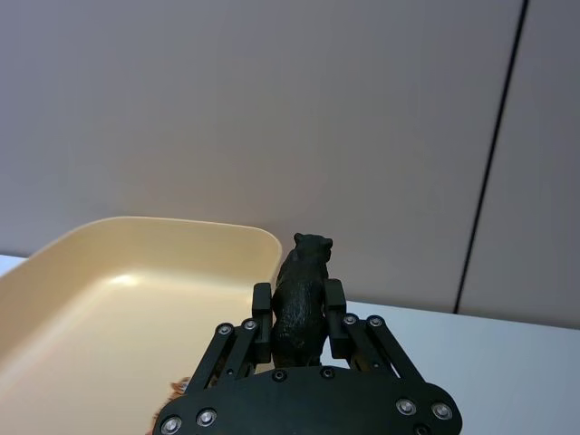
### Estimate how far the cream-yellow box at 181,223 lies from the black toy animal at 303,291 in the physical scene. Report lengths in centimetres. Leave out the unit.
27.6

### If I'm looking through this camera, how far away is the cream-yellow box at 181,223? Report lengths in centimetres. Leave out the unit.
40.5

### Tell me how far into the scene the black toy animal at 303,291 sits, measured from the camera. Report lengths in centimetres. Leave out the unit.
16.3

### please estimate depth for pixel 294,95
Report lengths in centimetres. Leave out the unit.
32.6

### Quick one: depth of pixel 401,296? Report lengths in centimetres. Leave out the unit.
39.4

### Next: pixel 530,198 or pixel 391,243, which is closer to the camera?
pixel 530,198

